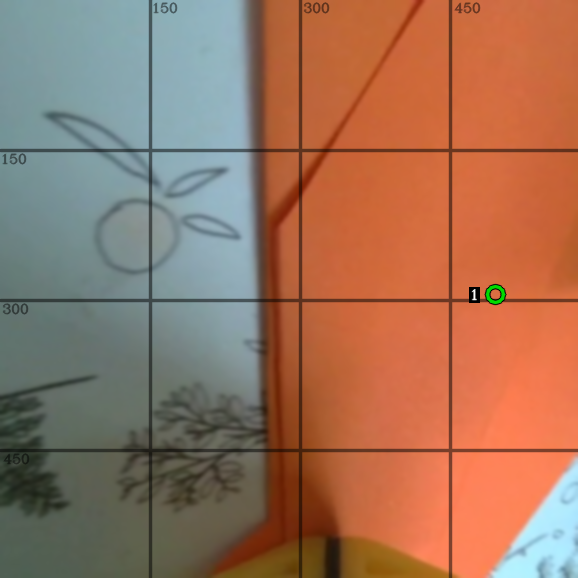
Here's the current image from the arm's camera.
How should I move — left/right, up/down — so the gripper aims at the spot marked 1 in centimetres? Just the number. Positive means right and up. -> +2.7, +4.0
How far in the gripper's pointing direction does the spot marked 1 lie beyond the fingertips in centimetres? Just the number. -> 2.0
